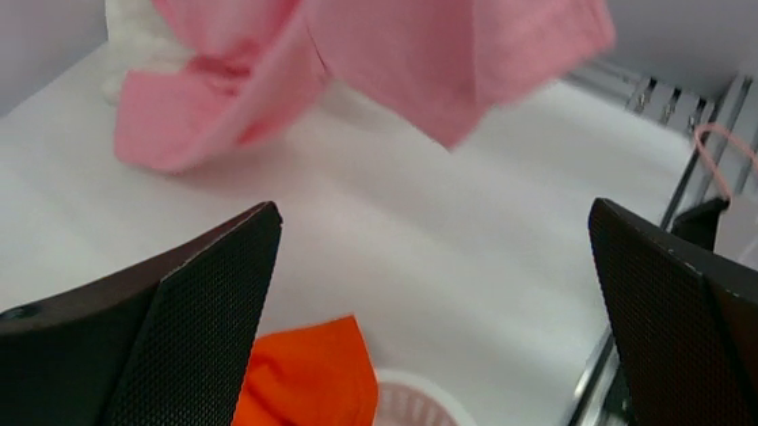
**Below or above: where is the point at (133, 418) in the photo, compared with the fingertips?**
Below.

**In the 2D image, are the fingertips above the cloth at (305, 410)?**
Yes.

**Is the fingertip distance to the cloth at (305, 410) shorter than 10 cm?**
No.

